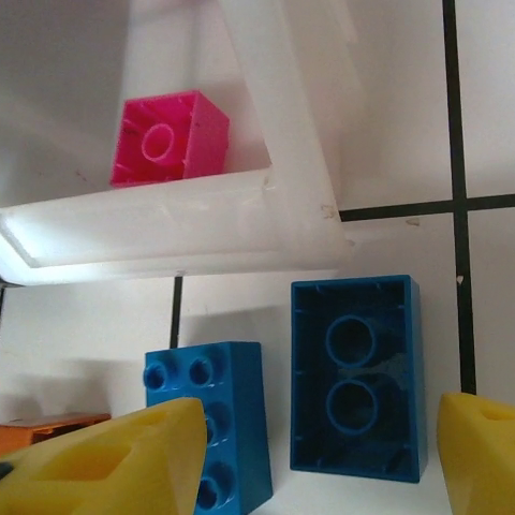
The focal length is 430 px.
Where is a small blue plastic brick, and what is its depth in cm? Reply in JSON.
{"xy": [358, 421], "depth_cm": 10.6}
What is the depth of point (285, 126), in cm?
8.5
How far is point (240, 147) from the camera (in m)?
0.155
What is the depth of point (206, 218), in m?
0.109
